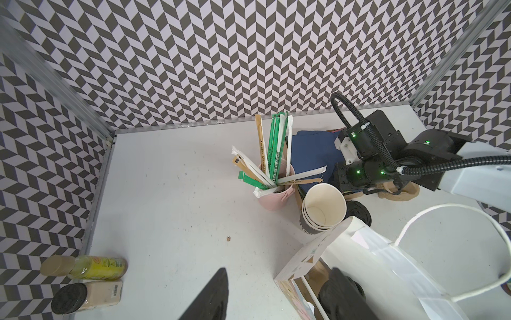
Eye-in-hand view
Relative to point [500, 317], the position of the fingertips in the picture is higher.
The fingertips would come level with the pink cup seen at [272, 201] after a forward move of 12in.
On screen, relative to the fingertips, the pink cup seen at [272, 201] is higher.
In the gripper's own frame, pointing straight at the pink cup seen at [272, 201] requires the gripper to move down.
